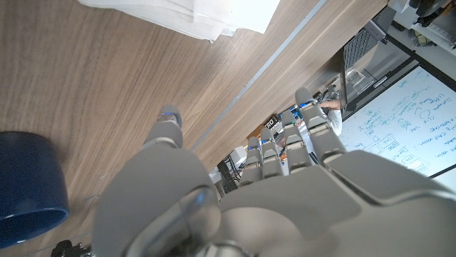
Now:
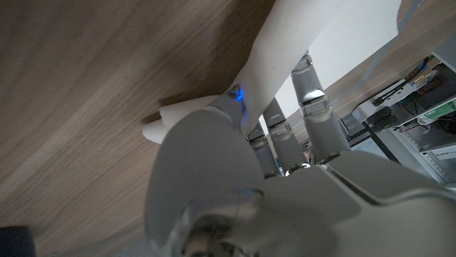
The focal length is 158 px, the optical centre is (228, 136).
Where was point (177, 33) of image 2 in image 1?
out of view
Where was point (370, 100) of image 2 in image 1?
out of view
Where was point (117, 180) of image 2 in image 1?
[103, 67]
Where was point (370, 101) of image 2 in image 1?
out of view
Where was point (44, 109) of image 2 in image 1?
out of view
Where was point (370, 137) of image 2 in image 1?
[417, 65]
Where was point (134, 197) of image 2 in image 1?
[138, 112]
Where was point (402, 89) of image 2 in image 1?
out of view
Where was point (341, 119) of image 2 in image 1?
[372, 19]
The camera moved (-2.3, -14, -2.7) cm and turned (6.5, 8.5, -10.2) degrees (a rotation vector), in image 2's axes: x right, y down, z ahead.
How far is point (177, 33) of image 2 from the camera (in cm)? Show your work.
Match in image 1: out of view, so can't triangulate
Estimated depth ~ 9.9 cm
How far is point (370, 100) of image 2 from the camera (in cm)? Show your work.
Match in image 1: out of view, so can't triangulate
Estimated depth ~ 52.4 cm
